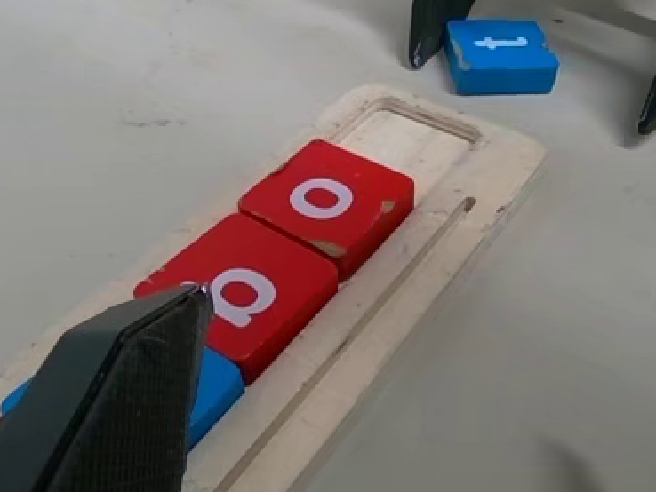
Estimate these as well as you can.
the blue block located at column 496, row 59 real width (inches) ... 1.3
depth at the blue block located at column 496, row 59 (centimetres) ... 21.6
